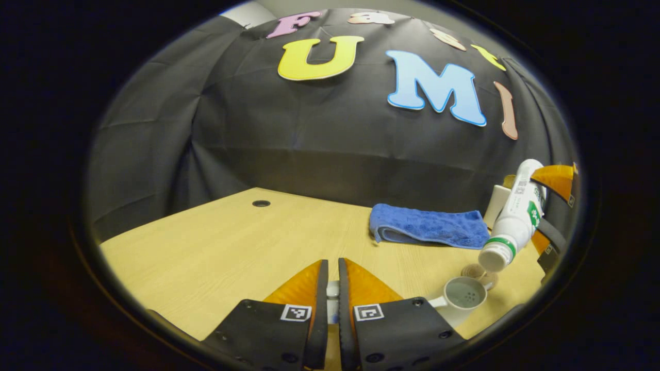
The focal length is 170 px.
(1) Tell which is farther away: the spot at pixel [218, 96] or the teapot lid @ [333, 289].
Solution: The spot at pixel [218, 96]
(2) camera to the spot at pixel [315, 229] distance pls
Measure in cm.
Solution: 39.1 centimeters
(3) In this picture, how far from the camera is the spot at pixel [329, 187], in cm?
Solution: 61.3 centimeters
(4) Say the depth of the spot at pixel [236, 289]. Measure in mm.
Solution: 155 millimeters
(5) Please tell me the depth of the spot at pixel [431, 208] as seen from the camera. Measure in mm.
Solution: 540 millimeters
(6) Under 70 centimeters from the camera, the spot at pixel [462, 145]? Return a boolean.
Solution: True
